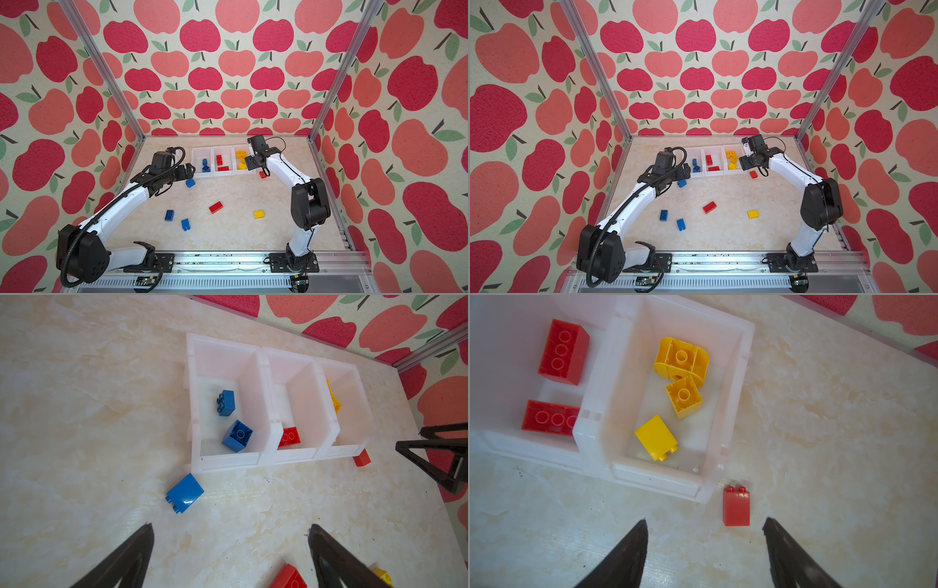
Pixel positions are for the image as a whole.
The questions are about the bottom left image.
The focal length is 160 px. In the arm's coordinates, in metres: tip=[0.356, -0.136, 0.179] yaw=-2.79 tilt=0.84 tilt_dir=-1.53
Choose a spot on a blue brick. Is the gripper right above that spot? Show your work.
Blue brick: pixel (185, 493)
Where the gripper would land: (192, 511)
Gap right in the picture ≈ -0.014 m
Gap up in the picture ≈ 0.023 m
Picture right, in the arm's axes = (cos(yaw), sin(yaw)) = (cos(-2.79), sin(-2.79)) = (-0.939, -0.344)
Picture up, in the arm's axes = (-sin(yaw), cos(yaw)) = (0.344, -0.939)
Move = gap right * picture right + gap up * picture up = -0.014 * (-0.939, -0.344) + 0.023 * (0.344, -0.939) = (0.021, -0.017) m
New position = tip + move = (0.356, -0.136) + (0.021, -0.017) = (0.377, -0.153) m
Distance to move = sqrt(0.021^2 + (-0.017)^2) = 0.027 m
Lined up (within 0.02 m)? 0.027 >= 0.02, so no
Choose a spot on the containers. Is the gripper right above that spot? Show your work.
Containers: pixel (229, 460)
Where the gripper would land: (192, 511)
Gap right in the picture ≈ 0.045 m
Gap up in the picture ≈ 0.067 m
Picture right, in the arm's axes = (cos(yaw), sin(yaw)) = (cos(-2.79), sin(-2.79)) = (-0.939, -0.344)
Picture up, in the arm's axes = (-sin(yaw), cos(yaw)) = (0.344, -0.939)
Move = gap right * picture right + gap up * picture up = 0.045 * (-0.939, -0.344) + 0.067 * (0.344, -0.939) = (-0.019, -0.078) m
New position = tip + move = (0.356, -0.136) + (-0.019, -0.078) = (0.337, -0.214) m
Distance to move = sqrt((-0.019)^2 + (-0.078)^2) = 0.080 m
Lined up (within 0.02 m)? 0.080 >= 0.02, so no
